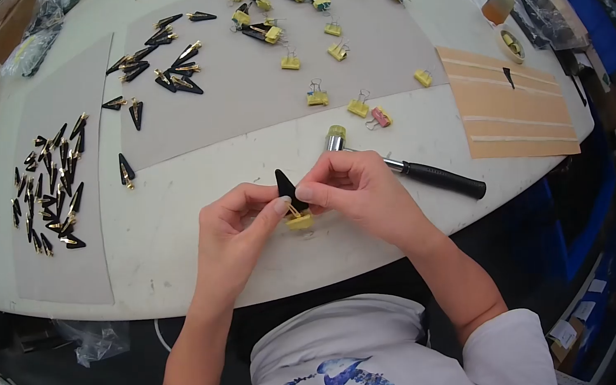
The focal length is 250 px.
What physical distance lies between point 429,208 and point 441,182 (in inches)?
1.53

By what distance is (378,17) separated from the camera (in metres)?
0.36

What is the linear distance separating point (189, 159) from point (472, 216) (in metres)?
0.40

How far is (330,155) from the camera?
0.24 m

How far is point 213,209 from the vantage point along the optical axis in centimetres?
22.0

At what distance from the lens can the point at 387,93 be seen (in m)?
0.33

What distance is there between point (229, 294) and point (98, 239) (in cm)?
24.2

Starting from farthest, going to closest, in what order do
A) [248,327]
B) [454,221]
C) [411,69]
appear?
1. [248,327]
2. [411,69]
3. [454,221]

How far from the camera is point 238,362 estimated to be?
0.42 m

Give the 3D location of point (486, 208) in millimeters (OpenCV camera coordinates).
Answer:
(270, 28, 313)

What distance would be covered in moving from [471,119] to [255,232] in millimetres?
362

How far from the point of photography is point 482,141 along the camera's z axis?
32.9cm

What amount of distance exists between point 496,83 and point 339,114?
13.34 inches

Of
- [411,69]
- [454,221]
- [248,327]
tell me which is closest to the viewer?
[454,221]

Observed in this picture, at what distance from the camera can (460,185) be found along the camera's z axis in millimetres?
305

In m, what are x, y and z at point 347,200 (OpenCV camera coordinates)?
(0.035, 0.007, 0.223)

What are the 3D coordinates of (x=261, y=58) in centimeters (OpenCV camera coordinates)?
(-6.4, -19.9, 33.6)

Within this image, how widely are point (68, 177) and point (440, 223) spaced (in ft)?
1.91

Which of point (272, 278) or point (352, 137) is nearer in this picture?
point (272, 278)

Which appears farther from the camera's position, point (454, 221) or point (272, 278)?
point (454, 221)

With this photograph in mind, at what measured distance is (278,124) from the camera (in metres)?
0.32

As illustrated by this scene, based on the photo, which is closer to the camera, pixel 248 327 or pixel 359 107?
pixel 359 107

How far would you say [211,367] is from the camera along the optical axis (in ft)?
0.84
